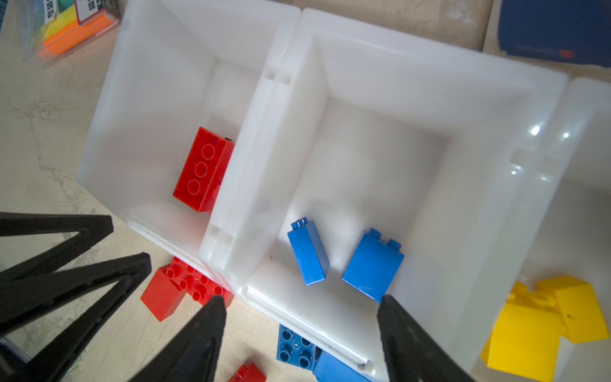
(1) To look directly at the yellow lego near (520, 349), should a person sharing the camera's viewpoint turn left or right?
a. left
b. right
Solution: b. right
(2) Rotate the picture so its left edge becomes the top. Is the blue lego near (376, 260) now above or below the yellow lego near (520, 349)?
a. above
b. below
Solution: a. above
